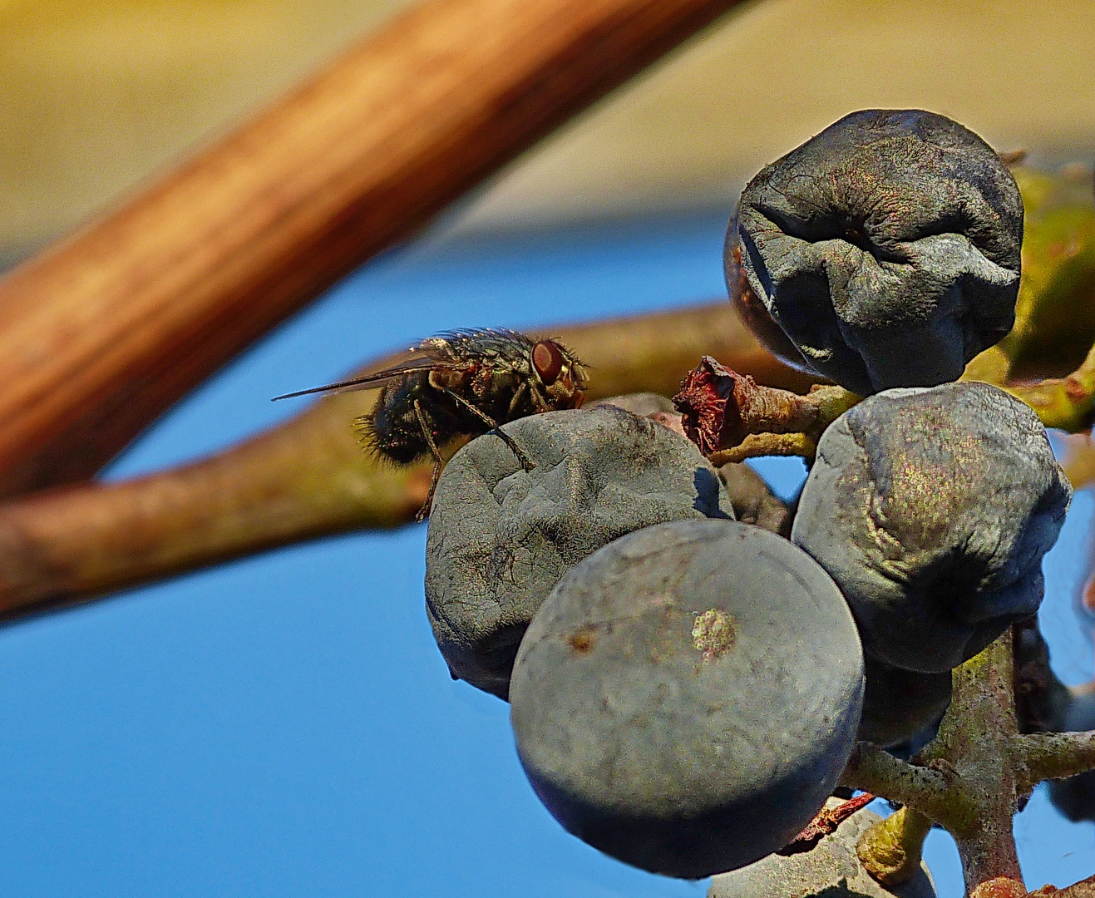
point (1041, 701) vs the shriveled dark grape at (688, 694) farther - point (1041, 701)
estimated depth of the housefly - 0.08 meters
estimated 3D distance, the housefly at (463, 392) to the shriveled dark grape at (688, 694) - 0.02 meters
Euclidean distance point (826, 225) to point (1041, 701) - 0.03 meters
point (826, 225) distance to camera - 0.07 meters
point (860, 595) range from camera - 0.07 meters
